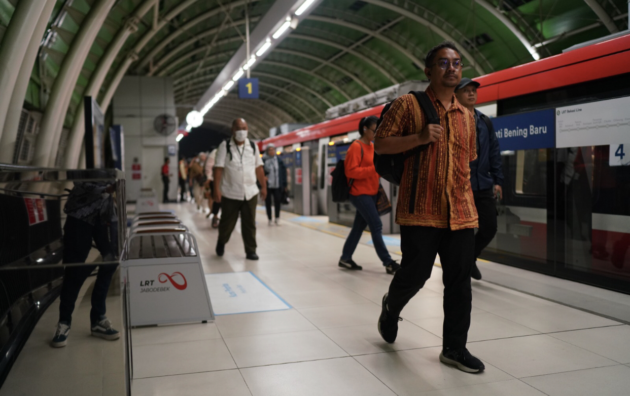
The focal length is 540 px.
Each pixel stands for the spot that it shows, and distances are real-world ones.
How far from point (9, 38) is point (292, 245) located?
458 centimetres

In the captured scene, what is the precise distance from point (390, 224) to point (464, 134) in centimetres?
690

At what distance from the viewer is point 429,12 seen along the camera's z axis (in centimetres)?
2052

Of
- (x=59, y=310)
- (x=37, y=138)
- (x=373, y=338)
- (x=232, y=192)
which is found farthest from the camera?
(x=37, y=138)

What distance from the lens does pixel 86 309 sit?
1906 mm

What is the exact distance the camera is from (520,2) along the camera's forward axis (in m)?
17.4

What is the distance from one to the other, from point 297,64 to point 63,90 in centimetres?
2341

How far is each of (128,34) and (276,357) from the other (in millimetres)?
12808

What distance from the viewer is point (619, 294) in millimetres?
4703

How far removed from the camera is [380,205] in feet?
19.4

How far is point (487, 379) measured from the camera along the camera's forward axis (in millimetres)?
2832

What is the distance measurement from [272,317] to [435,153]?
191cm

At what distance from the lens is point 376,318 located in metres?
4.07

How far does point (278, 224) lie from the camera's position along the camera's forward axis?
38.9 feet

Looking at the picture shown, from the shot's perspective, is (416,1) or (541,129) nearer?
(541,129)

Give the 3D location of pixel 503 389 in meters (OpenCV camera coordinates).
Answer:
(0.95, 0.96, 2.69)

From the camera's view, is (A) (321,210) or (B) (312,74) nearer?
(A) (321,210)

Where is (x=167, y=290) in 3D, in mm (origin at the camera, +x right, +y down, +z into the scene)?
(-1073, 672, 3896)

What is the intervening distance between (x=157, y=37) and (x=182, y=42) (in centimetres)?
296

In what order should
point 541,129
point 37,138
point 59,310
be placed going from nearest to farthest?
point 59,310 < point 541,129 < point 37,138

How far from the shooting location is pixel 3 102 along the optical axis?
5.62 m

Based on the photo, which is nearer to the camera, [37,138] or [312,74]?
[37,138]

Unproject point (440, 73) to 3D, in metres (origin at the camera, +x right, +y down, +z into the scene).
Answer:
(0.69, -0.69, 2.96)
